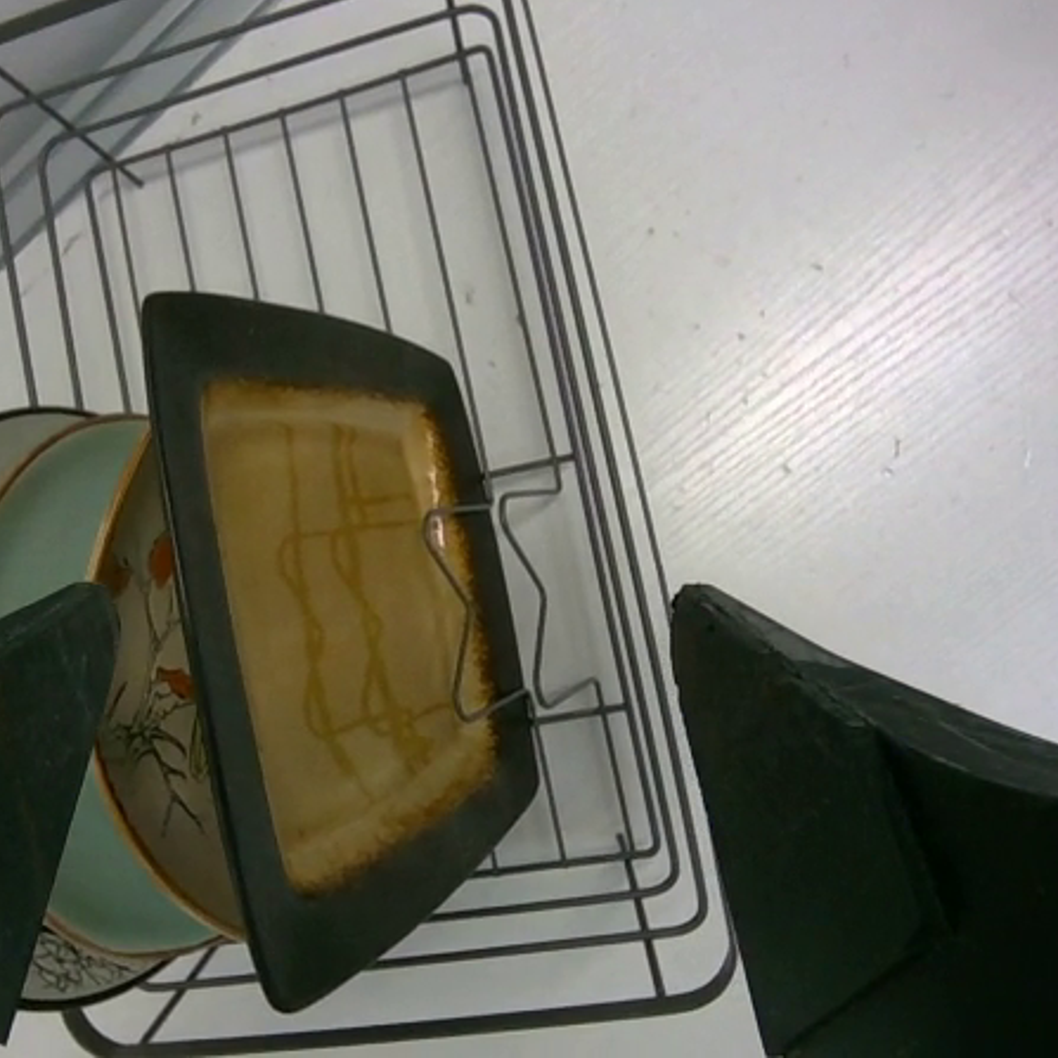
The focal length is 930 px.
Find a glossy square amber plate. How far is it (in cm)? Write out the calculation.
Pixel: (313, 436)
Endpoints: (288, 308), (406, 931)
Size in the image = sqrt((406 - 288)^2 + (931 - 308)^2) = 634 px
True size: about 19.6 cm
Distance = focal length * true size / size in the image = 930 * 19.6 / 634 = 28.8 cm
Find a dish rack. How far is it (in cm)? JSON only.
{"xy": [339, 145], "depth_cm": 44.6}
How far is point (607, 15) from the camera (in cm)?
42.1
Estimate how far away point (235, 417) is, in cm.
27.1
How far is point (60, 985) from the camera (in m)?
0.298
